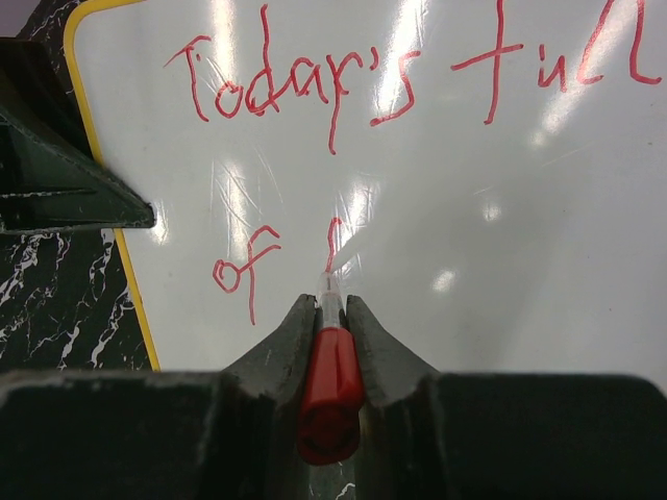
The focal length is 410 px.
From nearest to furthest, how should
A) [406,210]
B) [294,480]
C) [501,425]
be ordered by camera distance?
[501,425]
[294,480]
[406,210]

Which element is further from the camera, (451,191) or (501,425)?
(451,191)

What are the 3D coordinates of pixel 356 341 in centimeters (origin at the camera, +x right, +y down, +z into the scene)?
(0.5, 2.2, 10.2)

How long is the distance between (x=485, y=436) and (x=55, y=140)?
0.279m

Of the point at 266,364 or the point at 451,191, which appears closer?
the point at 266,364

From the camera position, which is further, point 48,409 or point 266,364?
point 266,364

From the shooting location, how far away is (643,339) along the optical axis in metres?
0.213

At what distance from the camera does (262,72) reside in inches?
8.59

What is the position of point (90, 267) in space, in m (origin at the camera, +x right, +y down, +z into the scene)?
(-0.245, 0.013, 0.400)

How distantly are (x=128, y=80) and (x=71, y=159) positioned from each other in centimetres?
5.7

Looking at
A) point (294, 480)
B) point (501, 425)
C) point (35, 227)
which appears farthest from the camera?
point (35, 227)

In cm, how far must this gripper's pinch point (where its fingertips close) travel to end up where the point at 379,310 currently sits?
9.8

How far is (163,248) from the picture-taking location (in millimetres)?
264

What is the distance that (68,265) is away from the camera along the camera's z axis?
408mm

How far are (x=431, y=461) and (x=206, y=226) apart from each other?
0.777 feet

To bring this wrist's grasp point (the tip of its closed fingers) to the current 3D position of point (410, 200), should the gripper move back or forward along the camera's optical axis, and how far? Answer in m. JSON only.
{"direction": "forward", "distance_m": 0.071}

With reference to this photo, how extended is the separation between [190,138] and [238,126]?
0.032 m

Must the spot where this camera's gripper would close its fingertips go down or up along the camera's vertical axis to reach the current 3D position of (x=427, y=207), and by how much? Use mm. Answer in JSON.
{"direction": "up", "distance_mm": 44}

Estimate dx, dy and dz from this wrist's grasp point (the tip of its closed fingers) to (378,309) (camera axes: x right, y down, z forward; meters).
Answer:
(0.026, 0.013, 0.093)

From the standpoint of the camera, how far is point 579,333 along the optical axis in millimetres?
219

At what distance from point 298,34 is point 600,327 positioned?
0.725 feet

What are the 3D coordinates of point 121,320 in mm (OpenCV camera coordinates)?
(-199, 61, 373)

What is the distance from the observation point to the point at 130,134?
0.247 meters

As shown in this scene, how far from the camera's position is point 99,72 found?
0.240 meters

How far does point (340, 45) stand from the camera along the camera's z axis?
20.5 cm

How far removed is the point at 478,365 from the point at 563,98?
0.485 feet

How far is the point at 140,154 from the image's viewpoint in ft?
0.816
